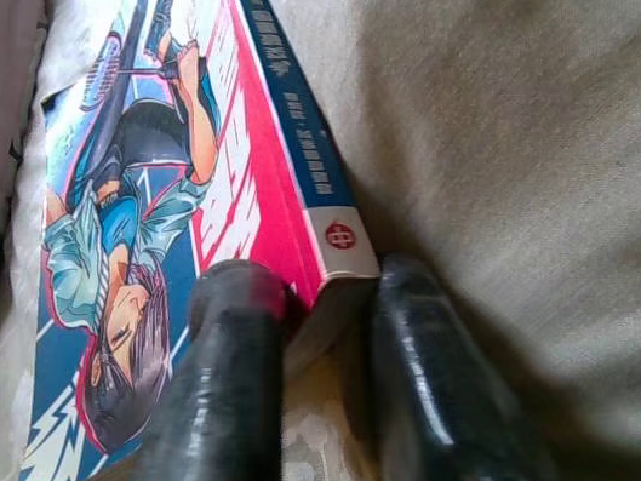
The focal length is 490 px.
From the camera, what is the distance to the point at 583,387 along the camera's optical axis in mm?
70

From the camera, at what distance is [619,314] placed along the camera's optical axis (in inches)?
2.67

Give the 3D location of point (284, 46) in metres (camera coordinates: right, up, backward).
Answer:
(-0.010, 0.053, -0.134)

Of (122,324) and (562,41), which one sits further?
(122,324)

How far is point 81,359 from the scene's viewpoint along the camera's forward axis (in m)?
0.181

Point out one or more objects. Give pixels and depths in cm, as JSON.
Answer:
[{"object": "comic book", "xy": [173, 212], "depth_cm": 16.2}]

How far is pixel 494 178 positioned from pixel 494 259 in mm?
14

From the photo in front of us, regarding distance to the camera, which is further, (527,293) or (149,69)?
(149,69)

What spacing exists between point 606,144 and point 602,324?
26mm

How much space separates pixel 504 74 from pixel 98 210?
18.2 centimetres

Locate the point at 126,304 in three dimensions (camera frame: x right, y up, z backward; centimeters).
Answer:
(-6.9, -2.3, -17.0)

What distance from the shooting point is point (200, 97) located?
162 millimetres

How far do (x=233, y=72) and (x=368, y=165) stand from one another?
6.6 centimetres

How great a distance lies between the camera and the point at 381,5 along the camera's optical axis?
9.5 centimetres

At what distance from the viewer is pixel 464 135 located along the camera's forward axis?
0.084 metres

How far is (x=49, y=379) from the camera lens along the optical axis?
19.4 cm

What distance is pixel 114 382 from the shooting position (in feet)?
0.527

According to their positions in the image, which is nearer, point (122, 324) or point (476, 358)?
point (476, 358)
